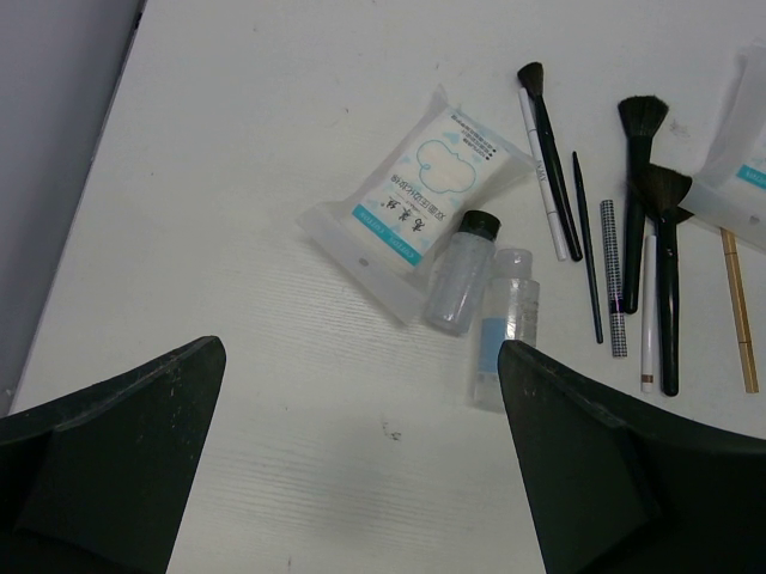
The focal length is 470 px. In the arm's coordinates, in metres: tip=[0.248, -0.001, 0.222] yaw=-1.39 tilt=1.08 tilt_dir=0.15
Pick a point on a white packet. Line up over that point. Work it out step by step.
White packet: at (419, 191)
Where the gripper would land: (357, 371)
Offset right in the image ≈ 0.043 m
Offset up in the image ≈ 0.127 m
Image right, in the arm's axes = (cos(yaw), sin(yaw)) = (cos(-1.39), sin(-1.39)) = (0.180, -0.984)
Image up, in the arm's axes = (-sin(yaw), cos(yaw)) = (0.984, 0.180)
Move = offset right · image right + offset up · image up = 0.043 · (0.180, -0.984) + 0.127 · (0.984, 0.180) = (0.133, -0.019) m
Goal = tip + move = (0.248, -0.001) + (0.133, -0.019) = (0.381, -0.020) m
Length of the move = √(0.133² + (-0.019)²) = 0.134 m
Lined up to begin with (within 0.02 m)? 0.134 ≥ 0.02, so no
